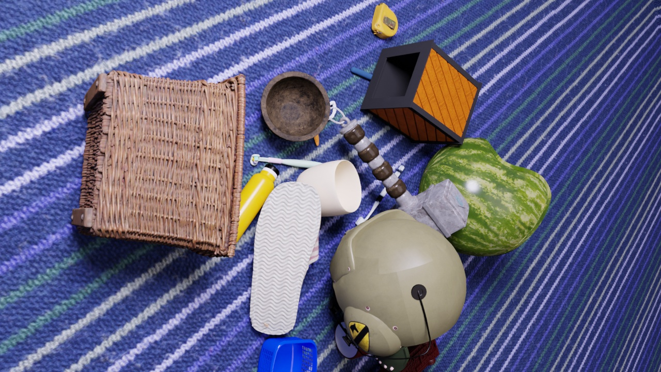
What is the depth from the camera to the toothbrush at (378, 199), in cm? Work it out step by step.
Opposite edges: (404, 165), (356, 225)
Actual span parallel to the image plane ~ 16.1 cm
Span in the image = sqrt((404 - 356)**2 + (225 - 165)**2) = 77 px
Focal length ~ 470 px
Distance from the camera = focal length * actual span / span in the image = 470 * 16.1 / 77 = 98.3 cm
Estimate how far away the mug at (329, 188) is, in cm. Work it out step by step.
Opposite edges: (296, 181), (360, 181)
Actual span parallel to the image plane ~ 11.7 cm
Span in the image = 360 - 296 = 64 px
Distance from the camera = focal length * actual span / span in the image = 470 * 11.7 / 64 = 85.9 cm
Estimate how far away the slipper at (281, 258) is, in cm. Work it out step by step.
Opposite edges: (300, 182), (260, 332)
Actual span parallel to the image plane ~ 26.5 cm
Span in the image = sqrt((300 - 260)**2 + (332 - 182)**2) = 155 px
Distance from the camera = focal length * actual span / span in the image = 470 * 26.5 / 155 = 80.4 cm
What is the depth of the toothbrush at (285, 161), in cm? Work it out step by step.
Opposite edges: (249, 159), (322, 163)
Actual span parallel to the image plane ~ 13.1 cm
Span in the image = sqrt((322 - 249)**2 + (163 - 159)**2) = 73 px
Distance from the camera = focal length * actual span / span in the image = 470 * 13.1 / 73 = 84.3 cm
